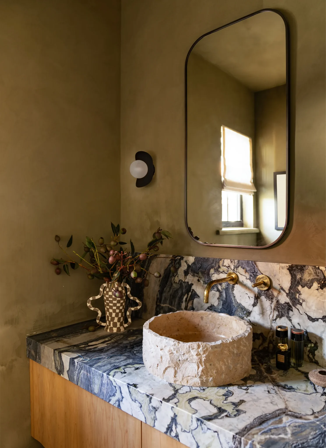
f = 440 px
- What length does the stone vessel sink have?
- 0.38 m.
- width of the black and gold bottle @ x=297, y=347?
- 0.05 m.
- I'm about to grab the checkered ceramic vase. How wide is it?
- 0.24 m.
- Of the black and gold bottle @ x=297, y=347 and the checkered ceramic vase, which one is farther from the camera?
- The checkered ceramic vase.
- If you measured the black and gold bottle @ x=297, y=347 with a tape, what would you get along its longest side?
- 0.14 m.
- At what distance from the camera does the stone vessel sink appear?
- 1.50 m.
